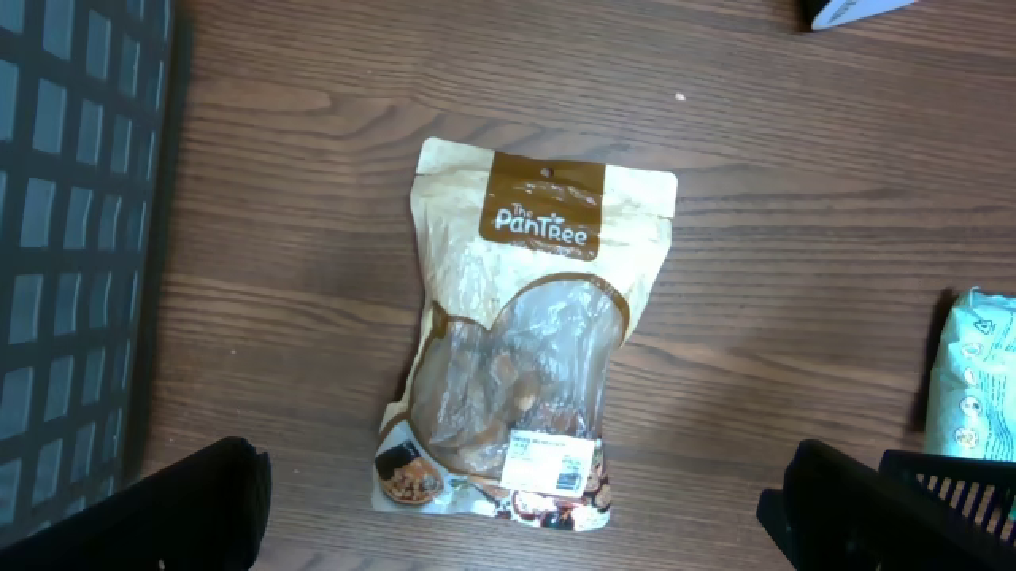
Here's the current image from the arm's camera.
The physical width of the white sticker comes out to 2.0 in.
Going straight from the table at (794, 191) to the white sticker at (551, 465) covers 9.3 in.
